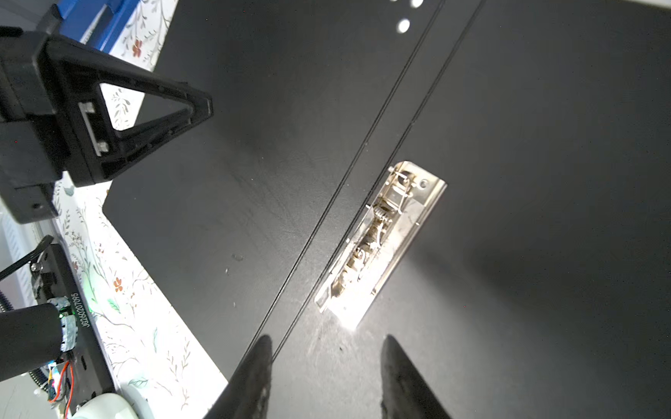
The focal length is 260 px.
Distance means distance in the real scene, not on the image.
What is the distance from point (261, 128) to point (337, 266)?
116 millimetres

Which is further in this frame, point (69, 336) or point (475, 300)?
point (69, 336)

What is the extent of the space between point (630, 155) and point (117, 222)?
0.400 meters

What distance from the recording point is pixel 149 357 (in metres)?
0.246

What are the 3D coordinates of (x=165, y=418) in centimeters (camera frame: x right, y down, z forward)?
(-15.4, 17.8, 23.4)

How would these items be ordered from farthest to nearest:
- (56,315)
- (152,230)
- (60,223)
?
(60,223)
(56,315)
(152,230)

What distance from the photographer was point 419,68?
0.156 m

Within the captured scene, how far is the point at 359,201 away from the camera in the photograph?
0.168 m

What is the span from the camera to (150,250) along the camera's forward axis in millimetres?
250

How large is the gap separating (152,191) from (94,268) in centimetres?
13.0

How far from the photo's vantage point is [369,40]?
169mm

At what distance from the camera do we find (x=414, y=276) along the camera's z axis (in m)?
0.154

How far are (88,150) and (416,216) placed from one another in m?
0.185

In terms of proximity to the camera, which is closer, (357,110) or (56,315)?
(357,110)

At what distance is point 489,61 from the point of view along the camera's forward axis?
14.2cm

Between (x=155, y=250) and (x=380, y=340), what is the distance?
0.730 feet

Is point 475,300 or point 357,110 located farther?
point 357,110

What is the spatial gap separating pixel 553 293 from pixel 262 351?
136 millimetres

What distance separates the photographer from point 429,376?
149 mm

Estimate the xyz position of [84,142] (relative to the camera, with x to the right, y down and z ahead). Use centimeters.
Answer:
(-13.5, -3.4, 13.4)

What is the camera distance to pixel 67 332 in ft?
0.907

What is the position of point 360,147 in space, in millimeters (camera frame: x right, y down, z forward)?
(16, -39, 169)

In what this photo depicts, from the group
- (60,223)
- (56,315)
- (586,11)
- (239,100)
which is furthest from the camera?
(60,223)
